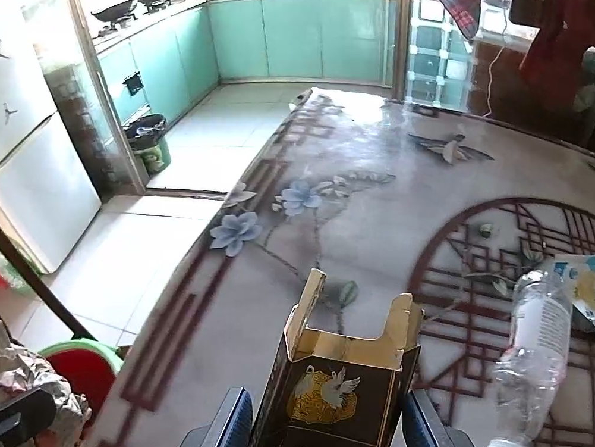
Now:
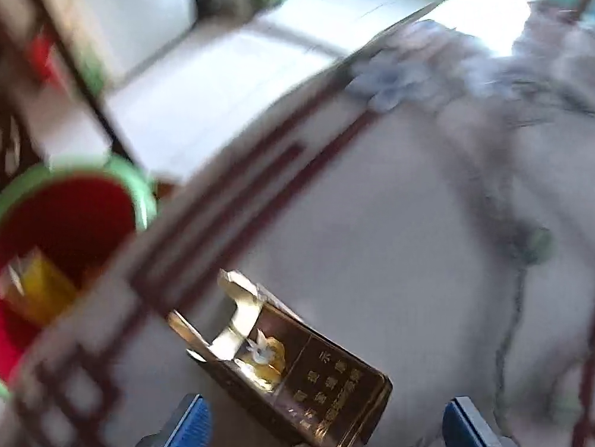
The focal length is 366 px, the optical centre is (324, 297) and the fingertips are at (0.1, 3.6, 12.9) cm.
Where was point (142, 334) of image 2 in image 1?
[137, 424]
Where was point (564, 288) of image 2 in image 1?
[374, 311]
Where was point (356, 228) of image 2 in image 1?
[234, 328]
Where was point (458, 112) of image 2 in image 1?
[281, 234]
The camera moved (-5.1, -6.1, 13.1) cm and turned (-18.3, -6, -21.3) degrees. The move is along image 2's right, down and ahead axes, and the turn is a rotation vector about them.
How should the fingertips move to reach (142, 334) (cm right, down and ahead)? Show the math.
Match in image 1: (137, 424)
Lens distortion: too large to triangulate
Depth: about 16.2 cm
Right of the camera: about -8.9 cm
Down from the camera: about 1.8 cm
Offset = (right, down, depth) - fingertips = (-8.9, 1.8, 16.2) - (0.1, 3.6, 12.9) = (-9.0, -1.8, 3.3) cm
Would closing now pinch that exact spot? no
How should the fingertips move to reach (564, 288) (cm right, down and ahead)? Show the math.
Match in image 1: (374, 311)
Lens distortion: too large to triangulate
Depth: about 18.0 cm
Right of the camera: about 14.0 cm
Down from the camera: about -0.5 cm
Offset = (right, down, depth) - fingertips = (14.0, -0.5, 18.0) - (0.1, 3.6, 12.9) = (13.9, -4.1, 5.1) cm
Would closing now pinch that exact spot? no
